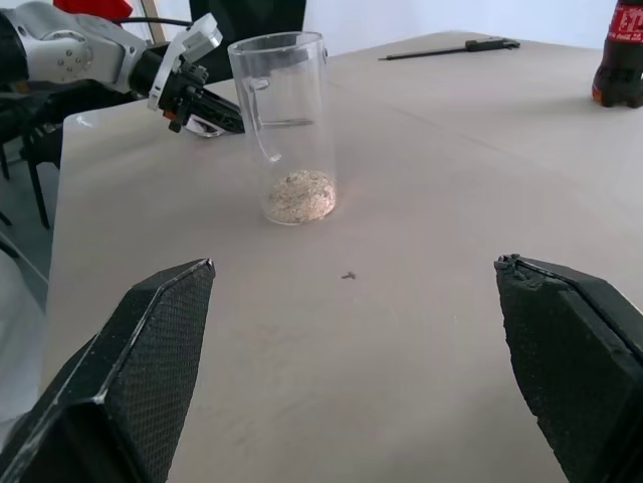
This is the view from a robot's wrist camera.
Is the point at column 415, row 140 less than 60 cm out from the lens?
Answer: Yes
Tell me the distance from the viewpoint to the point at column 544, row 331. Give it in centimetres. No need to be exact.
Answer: 8
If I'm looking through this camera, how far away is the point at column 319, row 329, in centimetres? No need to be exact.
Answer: 21
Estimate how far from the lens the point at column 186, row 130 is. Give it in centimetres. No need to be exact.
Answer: 51
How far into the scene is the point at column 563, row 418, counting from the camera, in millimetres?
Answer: 70
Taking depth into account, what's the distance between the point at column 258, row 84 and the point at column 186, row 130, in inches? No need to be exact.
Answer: 11
